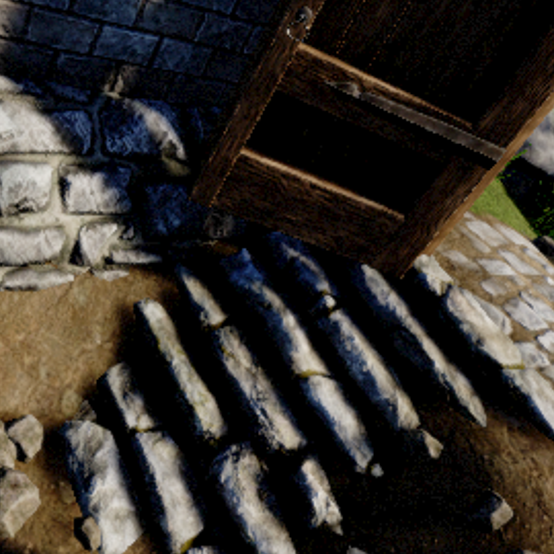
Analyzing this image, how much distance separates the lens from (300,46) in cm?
300

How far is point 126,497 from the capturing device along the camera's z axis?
3036 millimetres

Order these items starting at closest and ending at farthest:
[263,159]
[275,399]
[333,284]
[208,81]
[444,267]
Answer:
[263,159]
[275,399]
[208,81]
[333,284]
[444,267]

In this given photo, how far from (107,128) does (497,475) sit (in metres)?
2.55

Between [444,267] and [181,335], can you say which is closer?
[181,335]

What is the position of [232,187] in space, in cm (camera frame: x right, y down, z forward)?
(-24, -46, 338)

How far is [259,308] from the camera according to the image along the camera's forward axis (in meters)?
3.80

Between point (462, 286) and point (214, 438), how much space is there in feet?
6.95

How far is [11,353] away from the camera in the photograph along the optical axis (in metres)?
3.08

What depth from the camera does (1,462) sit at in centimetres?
279

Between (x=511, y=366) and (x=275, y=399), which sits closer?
(x=275, y=399)

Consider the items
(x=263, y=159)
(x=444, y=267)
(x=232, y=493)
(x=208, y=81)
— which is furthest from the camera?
(x=444, y=267)

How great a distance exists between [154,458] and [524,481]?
173cm

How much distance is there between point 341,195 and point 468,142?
65cm

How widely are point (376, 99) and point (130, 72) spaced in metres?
1.29

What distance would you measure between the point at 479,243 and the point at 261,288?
6.91 feet

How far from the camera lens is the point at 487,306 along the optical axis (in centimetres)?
451

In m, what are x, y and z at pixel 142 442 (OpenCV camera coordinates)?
(-0.66, 0.80, 3.15)

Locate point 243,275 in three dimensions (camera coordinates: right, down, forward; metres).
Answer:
(-0.22, -0.01, 3.90)

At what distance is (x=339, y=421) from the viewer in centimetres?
349

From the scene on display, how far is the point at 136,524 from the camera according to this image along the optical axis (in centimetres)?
300

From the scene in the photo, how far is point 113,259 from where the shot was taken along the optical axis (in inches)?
138

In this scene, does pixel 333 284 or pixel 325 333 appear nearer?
pixel 325 333
